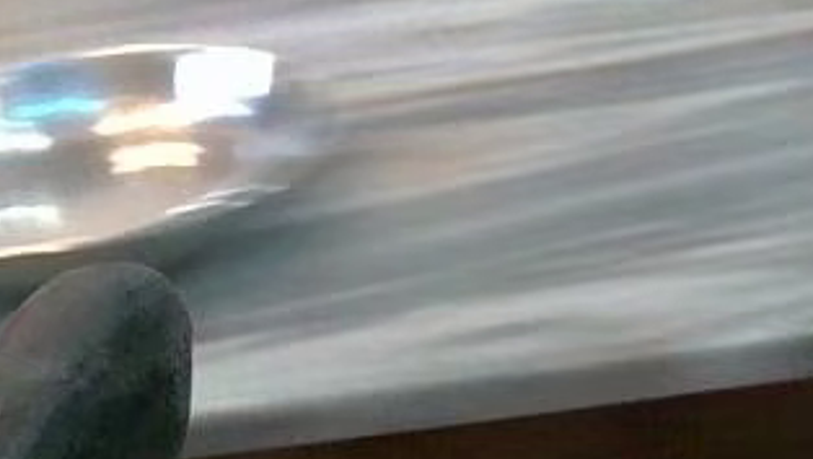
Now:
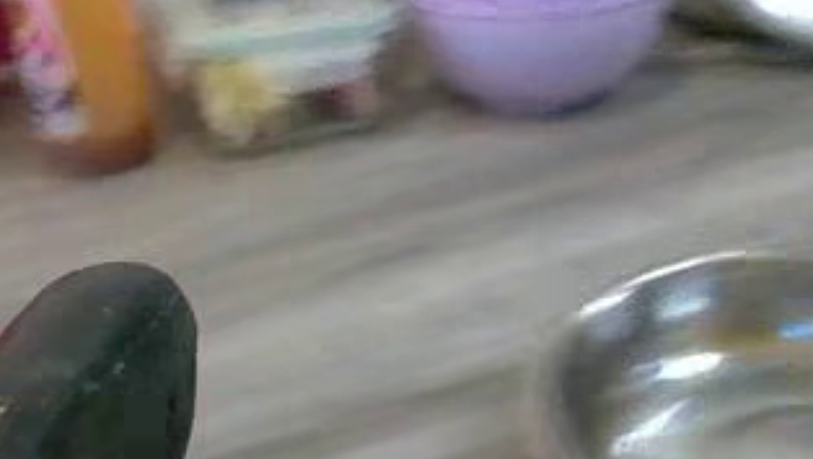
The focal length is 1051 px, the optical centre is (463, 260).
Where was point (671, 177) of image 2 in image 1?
[286, 10]
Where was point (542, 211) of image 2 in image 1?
[158, 30]
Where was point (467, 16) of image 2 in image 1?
out of view
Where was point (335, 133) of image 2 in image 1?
out of view
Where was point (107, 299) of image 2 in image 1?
on the gripper
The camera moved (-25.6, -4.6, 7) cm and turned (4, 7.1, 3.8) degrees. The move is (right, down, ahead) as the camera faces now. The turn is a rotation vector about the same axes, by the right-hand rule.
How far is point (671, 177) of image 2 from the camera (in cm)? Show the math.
In image 1: (286, 10)
Lens distortion: small
With the camera's turn undone = (286, 10) rotated by (-4, -7.1, -3.8) degrees = (138, 97)
Disparity in x = 138 - 671 = -533 px
Pixels from centre = 138 - 463 = -325 px
Depth = (focal length * move right - pixels from centre * move ahead) / disparity = (1051 * (-25.6) - (-325) * 7) / (-533) = (-26905.6 - (-2275)) / (-533) = -24630.6 / (-533) = 46.2 cm
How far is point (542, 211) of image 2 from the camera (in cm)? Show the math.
In image 1: (158, 30)
Lens distortion: small
With the camera's turn undone = (158, 30) rotated by (-4, -7.1, -3.8) degrees = (3, 123)
Disparity in x = 3 - 542 = -539 px
Pixels from centre = 3 - 463 = -460 px
Depth = (focal length * move right - pixels from centre * move ahead) / disparity = (1051 * (-25.6) - (-460) * 7) / (-539) = (-26905.6 - (-3220)) / (-539) = -23685.6 / (-539) = 43.9 cm
